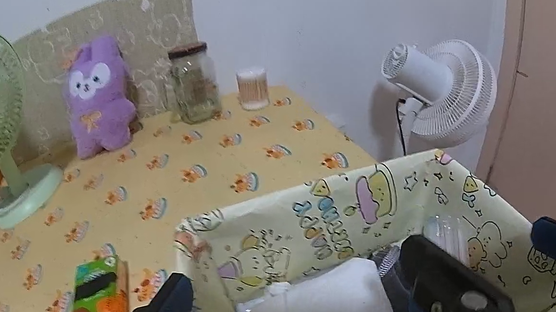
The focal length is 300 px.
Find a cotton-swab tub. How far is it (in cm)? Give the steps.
Position in the image: (252, 90)
Opposite edges: (238, 91), (268, 88)
Size in the image = √((268 − 238)² + (91 − 88)²) = 30 px
Physical size ≈ 5.6 cm
Depth = focal length × physical size ÷ size in the image = 300 × 5.6 ÷ 30 = 56.0 cm
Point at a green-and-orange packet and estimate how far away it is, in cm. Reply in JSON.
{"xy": [96, 290], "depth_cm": 20.7}
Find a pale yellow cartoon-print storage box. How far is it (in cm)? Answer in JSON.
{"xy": [334, 210], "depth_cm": 19.2}
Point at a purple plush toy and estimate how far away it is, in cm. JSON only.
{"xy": [99, 95], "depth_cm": 41.0}
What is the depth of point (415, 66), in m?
0.559
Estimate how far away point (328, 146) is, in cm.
40.7
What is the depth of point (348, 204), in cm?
19.4
